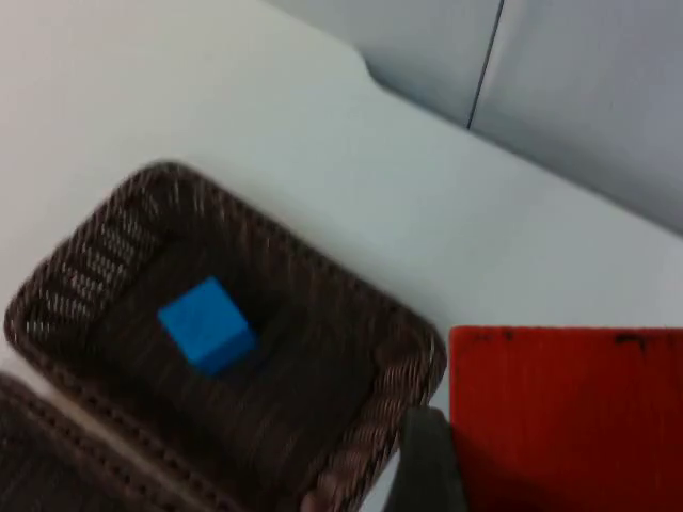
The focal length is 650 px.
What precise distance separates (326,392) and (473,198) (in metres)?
0.216

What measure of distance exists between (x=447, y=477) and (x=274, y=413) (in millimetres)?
424

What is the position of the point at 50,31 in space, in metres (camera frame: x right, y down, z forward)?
(-0.291, -0.245, 0.661)

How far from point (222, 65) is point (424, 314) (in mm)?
317

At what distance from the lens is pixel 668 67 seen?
462 millimetres

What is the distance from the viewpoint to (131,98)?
628mm

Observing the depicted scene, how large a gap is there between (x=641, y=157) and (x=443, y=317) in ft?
0.715

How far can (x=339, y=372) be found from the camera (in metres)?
0.509

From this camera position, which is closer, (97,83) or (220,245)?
(220,245)

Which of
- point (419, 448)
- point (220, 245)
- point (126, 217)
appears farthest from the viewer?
point (220, 245)

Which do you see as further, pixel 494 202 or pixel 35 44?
pixel 35 44

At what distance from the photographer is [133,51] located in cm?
64.8

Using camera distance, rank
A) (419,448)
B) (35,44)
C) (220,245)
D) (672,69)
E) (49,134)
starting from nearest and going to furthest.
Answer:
(419,448)
(672,69)
(220,245)
(49,134)
(35,44)

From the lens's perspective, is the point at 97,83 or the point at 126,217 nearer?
the point at 126,217

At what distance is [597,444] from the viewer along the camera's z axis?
0.315 feet

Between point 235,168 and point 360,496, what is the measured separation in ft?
1.033

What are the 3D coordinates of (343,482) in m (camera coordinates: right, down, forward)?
(0.002, 0.141, 0.441)

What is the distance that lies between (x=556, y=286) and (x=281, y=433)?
0.255m

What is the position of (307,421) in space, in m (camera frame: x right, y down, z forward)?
(-0.025, 0.112, 0.496)

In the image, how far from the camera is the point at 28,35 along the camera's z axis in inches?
25.99

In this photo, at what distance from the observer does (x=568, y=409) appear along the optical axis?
0.098 m

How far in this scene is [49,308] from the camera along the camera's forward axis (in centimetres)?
49.4

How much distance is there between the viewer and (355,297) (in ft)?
1.587
